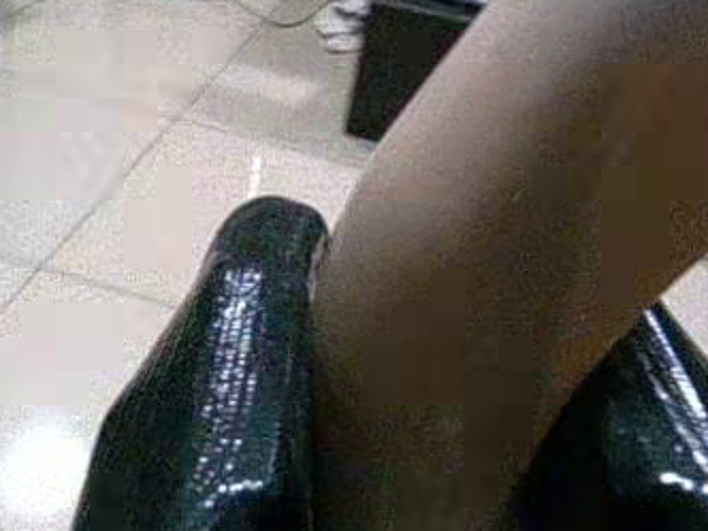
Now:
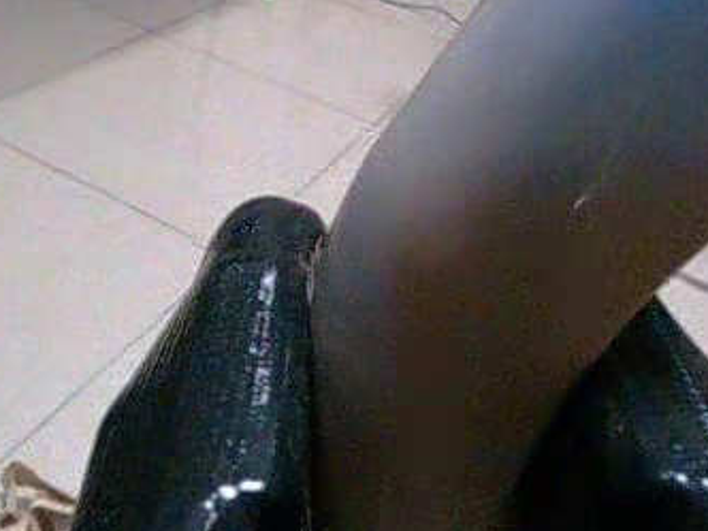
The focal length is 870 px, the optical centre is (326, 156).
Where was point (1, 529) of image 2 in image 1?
out of view
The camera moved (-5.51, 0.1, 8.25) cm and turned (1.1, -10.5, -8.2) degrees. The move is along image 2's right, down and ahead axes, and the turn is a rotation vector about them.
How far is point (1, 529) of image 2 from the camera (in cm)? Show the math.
Match in image 1: out of view, so can't triangulate
Depth by eye ≈ 77.4 cm
